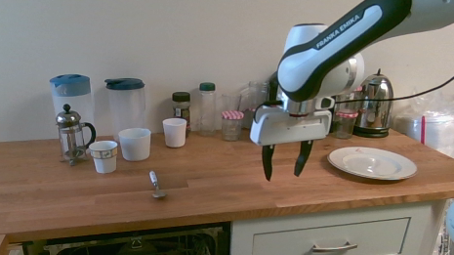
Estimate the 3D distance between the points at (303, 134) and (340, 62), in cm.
27.3
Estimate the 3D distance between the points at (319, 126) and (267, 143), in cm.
13.9
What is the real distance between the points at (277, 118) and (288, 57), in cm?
17.5
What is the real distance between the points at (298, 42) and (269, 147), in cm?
23.0
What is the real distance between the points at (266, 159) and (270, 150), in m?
0.03
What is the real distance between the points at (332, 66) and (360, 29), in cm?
7.2
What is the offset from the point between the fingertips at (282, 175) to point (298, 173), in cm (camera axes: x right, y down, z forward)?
4.0, -0.5, 0.6
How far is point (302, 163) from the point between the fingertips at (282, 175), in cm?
5.4
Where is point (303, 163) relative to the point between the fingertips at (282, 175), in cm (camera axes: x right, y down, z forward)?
4.8, -2.8, -0.7
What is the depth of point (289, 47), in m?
0.80
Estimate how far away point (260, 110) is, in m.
0.85
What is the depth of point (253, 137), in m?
0.86
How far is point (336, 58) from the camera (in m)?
0.64
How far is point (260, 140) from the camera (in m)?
0.86
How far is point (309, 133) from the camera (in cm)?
90.5
